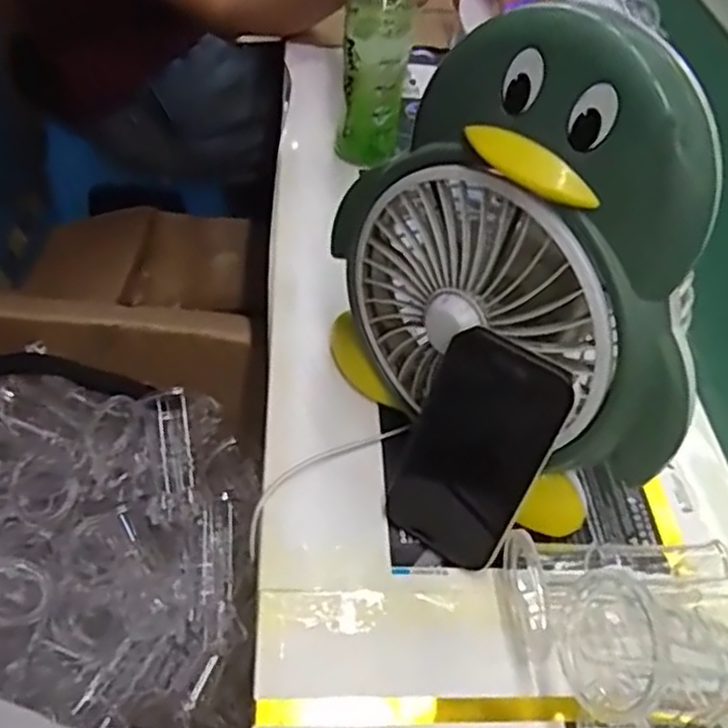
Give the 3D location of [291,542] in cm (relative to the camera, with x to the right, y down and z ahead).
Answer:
(-4.7, 11.4, 46.5)

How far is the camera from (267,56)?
41.14 inches

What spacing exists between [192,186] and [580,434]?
94.7cm

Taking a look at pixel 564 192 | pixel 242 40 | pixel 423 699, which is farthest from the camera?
pixel 242 40

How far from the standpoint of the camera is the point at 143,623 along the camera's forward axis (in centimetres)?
61.6

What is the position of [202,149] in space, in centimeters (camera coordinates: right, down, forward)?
(-25.4, -33.7, 112.1)

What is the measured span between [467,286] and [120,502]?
0.47 m

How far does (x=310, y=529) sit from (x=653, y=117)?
309 millimetres

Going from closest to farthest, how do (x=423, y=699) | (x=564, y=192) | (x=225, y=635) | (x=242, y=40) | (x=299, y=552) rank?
1. (x=564, y=192)
2. (x=423, y=699)
3. (x=299, y=552)
4. (x=225, y=635)
5. (x=242, y=40)

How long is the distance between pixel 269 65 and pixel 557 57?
812 mm

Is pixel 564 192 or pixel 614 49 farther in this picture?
pixel 564 192

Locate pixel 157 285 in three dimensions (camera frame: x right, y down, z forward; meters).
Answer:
(-0.347, -0.132, 1.199)

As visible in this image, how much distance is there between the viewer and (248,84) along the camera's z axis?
3.545ft

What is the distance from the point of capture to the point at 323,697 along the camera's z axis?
16.18 inches

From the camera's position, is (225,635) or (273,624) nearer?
(273,624)

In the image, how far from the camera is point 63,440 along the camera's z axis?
2.410 feet

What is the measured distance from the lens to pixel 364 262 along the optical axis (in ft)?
1.60

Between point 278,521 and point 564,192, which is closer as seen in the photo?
point 564,192

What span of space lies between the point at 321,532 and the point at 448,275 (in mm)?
184

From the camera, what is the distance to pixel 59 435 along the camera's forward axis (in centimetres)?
73.5

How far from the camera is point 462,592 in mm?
459

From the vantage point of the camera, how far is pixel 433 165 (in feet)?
1.36

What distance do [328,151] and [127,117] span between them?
552 mm
